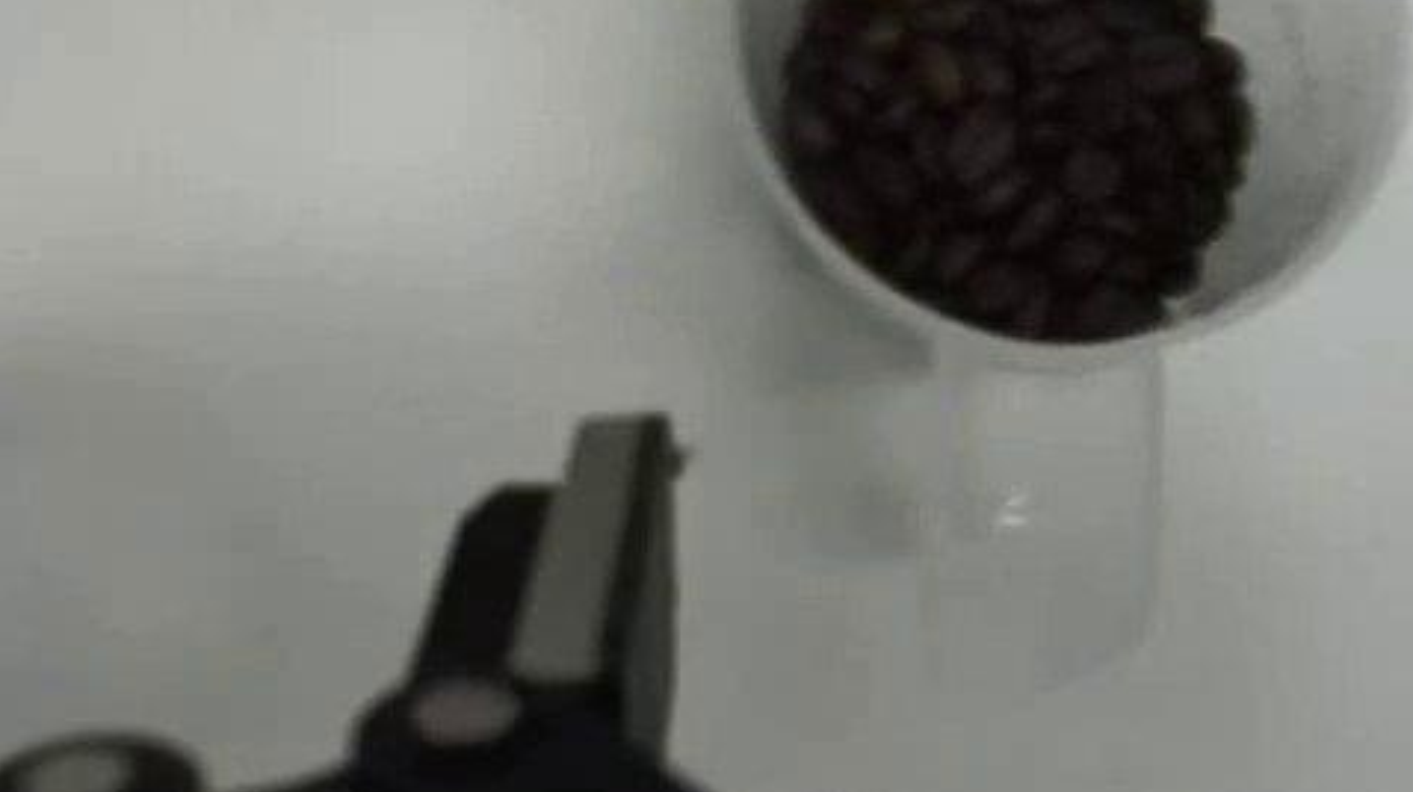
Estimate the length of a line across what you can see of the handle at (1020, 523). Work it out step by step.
True size ≈ 3.6 cm
Opposite edges: (929, 523), (1157, 523)
Size in pixels = 1157 - 929 = 228 px
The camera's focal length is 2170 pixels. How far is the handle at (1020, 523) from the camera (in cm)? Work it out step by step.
Depth = focal length × true size / size in pixels = 2170 × 3.6 / 228 = 34.3 cm
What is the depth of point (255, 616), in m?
0.34
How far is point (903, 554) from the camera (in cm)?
34.1
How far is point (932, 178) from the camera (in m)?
0.32
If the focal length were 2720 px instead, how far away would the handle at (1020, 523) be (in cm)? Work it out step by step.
Depth = focal length × true size / size in pixels = 2720 × 3.6 / 228 = 42.9 cm
